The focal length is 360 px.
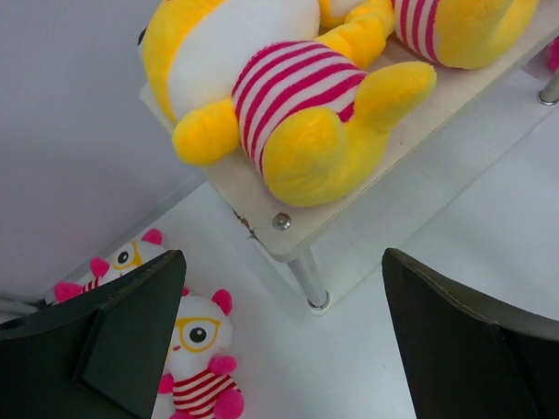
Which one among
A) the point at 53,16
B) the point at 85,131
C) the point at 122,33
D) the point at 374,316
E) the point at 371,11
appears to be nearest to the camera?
the point at 371,11

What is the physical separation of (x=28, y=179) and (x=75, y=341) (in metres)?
0.503

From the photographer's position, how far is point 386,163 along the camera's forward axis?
234mm

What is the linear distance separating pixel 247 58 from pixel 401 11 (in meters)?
0.104

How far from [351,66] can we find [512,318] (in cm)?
15.3

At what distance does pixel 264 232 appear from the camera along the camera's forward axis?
23.1 centimetres

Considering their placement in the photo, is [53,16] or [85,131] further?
[85,131]

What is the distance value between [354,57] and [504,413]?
19.5 centimetres

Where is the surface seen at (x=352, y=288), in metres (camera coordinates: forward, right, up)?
(0.498, 0.102, -0.111)

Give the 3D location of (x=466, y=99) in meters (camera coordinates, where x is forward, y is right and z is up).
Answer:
(0.241, 0.126, 0.074)

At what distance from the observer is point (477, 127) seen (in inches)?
21.49

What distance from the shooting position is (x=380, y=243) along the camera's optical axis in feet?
1.646

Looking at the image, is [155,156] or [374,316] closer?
[374,316]

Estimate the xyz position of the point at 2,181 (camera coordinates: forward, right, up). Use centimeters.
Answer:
(45.5, -35.5, 3.6)

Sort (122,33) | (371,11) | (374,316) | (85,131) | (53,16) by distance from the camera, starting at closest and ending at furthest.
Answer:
(371,11), (53,16), (122,33), (85,131), (374,316)

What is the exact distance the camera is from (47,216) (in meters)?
0.537

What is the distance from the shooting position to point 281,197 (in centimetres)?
19.5

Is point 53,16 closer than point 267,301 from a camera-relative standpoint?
Yes

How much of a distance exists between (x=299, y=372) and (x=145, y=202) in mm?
392

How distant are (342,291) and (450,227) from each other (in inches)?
8.19

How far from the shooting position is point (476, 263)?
1.717 ft

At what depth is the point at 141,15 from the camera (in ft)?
1.385

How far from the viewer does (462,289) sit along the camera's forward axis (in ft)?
0.320
